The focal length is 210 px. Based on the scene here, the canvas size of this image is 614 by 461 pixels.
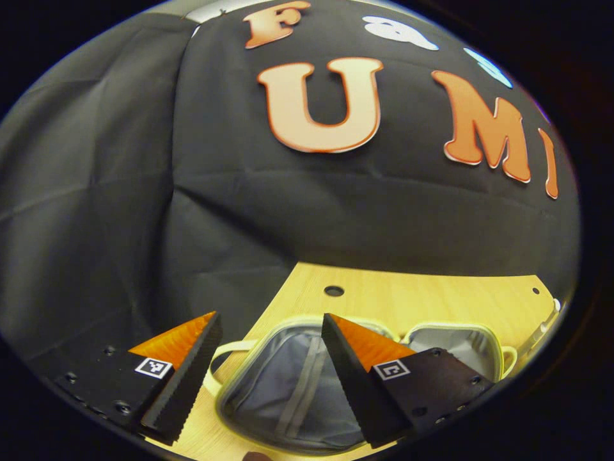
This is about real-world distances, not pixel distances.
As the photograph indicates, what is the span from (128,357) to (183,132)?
0.711 metres

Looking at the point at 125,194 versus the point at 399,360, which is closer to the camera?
the point at 399,360

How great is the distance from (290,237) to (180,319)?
0.530 metres

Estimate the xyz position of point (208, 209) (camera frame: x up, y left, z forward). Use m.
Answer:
(0.083, 0.324, 0.621)

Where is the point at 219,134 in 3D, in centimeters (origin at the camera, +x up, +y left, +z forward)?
(33.1, 24.7, 50.7)

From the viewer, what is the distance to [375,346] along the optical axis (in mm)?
93

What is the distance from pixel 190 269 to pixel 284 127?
59.2 cm

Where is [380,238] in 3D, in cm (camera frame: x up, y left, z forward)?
(-2.6, -22.2, 58.9)

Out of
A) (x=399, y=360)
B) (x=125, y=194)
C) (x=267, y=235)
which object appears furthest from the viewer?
(x=267, y=235)

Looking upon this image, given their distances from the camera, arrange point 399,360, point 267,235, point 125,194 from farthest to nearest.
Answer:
point 267,235 > point 125,194 > point 399,360

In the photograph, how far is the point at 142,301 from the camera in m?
0.437

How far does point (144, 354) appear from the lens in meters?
0.058

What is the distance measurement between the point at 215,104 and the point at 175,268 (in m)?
0.620

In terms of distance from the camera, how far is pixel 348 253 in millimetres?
635

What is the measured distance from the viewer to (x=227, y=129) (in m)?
0.499

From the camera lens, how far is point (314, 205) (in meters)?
0.577

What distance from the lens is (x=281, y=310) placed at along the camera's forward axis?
41.1cm

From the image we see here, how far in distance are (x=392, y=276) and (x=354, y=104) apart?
0.553 metres

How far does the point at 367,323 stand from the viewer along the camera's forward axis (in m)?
0.329

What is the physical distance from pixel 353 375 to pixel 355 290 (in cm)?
46.2

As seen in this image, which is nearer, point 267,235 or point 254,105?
point 254,105

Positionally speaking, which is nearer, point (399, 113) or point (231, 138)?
point (399, 113)

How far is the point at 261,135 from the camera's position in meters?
0.499
